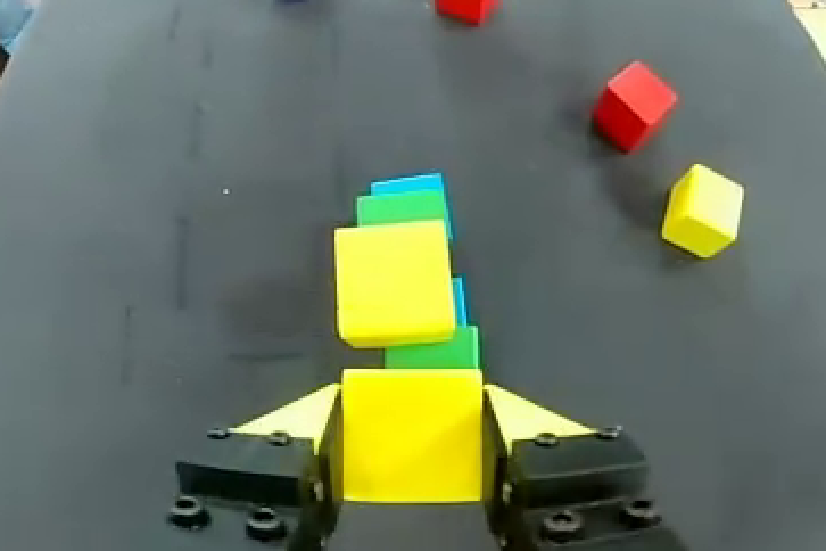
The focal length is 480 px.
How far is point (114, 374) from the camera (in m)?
0.201
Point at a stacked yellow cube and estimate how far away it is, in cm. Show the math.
Position in the image: (394, 285)
Opposite edges: (387, 223), (398, 345)
Apparent size = √((398 − 387)² + (345 − 223)²) = 122 px
Real size ≈ 3.4 cm
Depth = focal length × real size / apparent size = 480 × 3.4 / 122 = 13.4 cm
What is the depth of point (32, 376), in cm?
19.8
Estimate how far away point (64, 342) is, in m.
0.207
